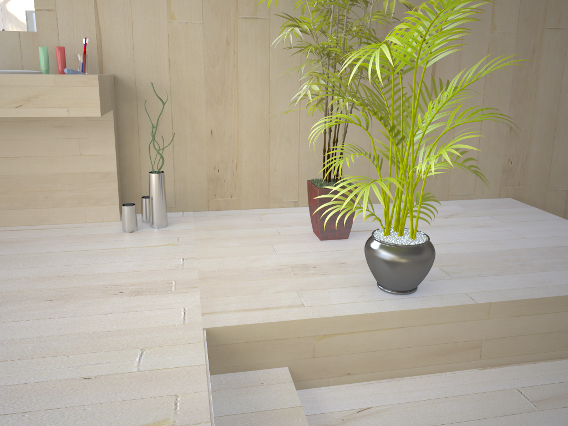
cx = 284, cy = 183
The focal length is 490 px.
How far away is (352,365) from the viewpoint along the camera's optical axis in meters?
1.70

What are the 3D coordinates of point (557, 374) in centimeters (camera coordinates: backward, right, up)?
(-178, 99, -69)

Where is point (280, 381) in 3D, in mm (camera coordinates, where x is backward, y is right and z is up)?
(-1571, -10, -635)

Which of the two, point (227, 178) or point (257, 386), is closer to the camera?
point (257, 386)

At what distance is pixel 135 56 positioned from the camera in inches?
103

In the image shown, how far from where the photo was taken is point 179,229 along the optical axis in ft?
8.28

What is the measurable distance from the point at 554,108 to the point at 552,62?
295 millimetres

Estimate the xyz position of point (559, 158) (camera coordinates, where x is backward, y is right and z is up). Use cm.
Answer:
(-327, 184, 17)

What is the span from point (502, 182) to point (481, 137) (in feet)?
1.16

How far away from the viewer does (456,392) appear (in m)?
1.67

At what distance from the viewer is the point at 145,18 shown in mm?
2574

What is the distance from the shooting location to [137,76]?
8.63 ft

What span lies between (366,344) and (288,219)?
3.68 ft

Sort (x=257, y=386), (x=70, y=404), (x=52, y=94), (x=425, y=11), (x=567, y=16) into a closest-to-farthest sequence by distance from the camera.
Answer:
1. (x=70, y=404)
2. (x=257, y=386)
3. (x=52, y=94)
4. (x=425, y=11)
5. (x=567, y=16)

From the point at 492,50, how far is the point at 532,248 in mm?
1323

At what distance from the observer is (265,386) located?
155 centimetres

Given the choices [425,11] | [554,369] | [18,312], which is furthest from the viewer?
[425,11]

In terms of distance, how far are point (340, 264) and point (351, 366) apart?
1.58ft

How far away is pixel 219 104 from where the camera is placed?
2.75 meters

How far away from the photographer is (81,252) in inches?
86.5

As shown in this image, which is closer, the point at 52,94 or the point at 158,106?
the point at 52,94

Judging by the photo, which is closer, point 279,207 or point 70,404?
point 70,404

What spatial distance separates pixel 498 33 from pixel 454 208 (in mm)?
1102
